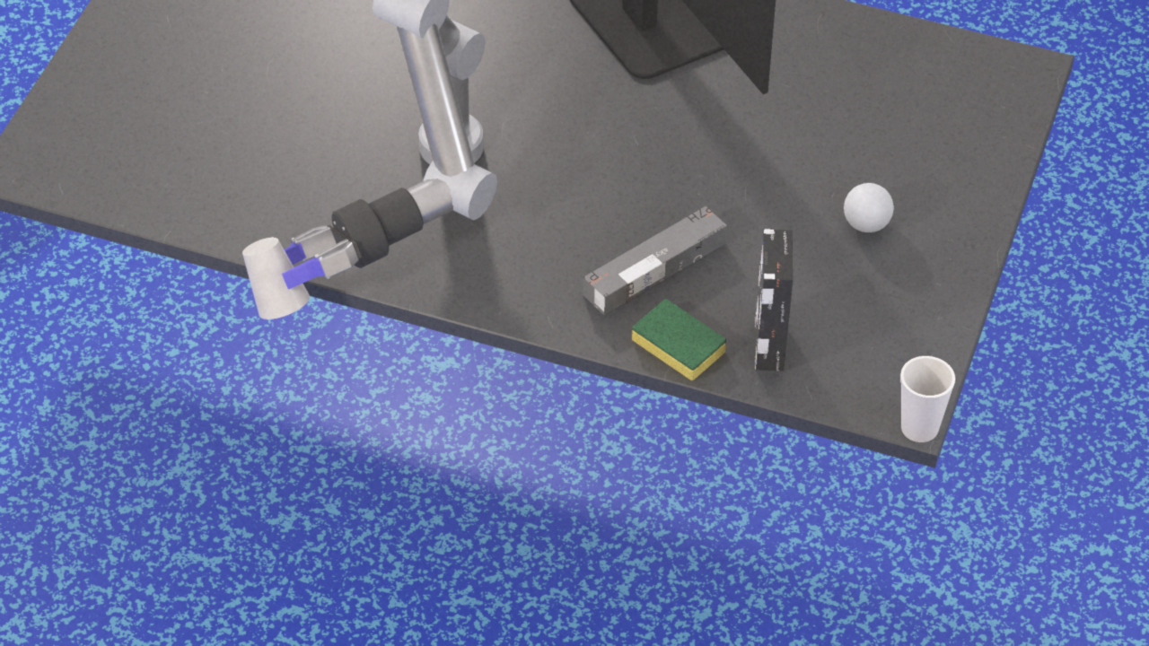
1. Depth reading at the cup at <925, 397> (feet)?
12.2 ft
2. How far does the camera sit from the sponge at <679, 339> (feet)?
12.7 ft
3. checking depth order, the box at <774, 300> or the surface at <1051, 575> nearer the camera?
the box at <774, 300>
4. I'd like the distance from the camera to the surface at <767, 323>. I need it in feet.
12.5 ft
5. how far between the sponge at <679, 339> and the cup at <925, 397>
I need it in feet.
1.1 ft
